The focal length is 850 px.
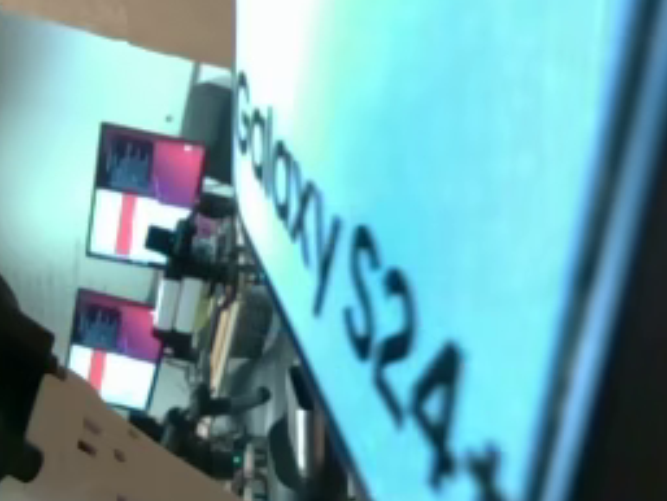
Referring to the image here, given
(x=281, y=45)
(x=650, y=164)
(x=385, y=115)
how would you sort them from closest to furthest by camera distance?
(x=650, y=164) < (x=385, y=115) < (x=281, y=45)

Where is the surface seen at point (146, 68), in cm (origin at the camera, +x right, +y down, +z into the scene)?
(-77.6, -74.6, 357.4)

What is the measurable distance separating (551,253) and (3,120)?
12.671ft

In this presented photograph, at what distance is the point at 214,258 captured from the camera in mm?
2422

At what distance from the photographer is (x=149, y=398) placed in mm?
2829

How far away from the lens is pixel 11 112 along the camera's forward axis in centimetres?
358.7

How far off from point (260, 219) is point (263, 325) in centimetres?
227.8

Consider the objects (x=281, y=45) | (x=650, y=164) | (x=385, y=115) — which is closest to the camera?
(x=650, y=164)

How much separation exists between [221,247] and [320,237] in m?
2.420

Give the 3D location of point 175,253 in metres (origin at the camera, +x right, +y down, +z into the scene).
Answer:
(-0.446, 0.010, 2.383)

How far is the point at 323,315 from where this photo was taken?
0.064m

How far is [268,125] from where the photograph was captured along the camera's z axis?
3.26 inches

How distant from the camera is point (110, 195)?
2.726 metres

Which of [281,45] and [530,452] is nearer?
[530,452]

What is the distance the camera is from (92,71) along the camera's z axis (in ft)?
11.688

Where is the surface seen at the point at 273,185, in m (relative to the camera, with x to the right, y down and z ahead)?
(-0.006, -0.006, 0.081)

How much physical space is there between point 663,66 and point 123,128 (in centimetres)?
278.0

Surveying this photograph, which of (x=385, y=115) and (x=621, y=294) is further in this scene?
(x=385, y=115)

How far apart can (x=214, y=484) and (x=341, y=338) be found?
291 millimetres

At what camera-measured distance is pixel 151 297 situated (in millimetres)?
2850

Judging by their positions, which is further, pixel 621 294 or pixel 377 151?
pixel 377 151

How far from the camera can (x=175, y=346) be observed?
2700 millimetres
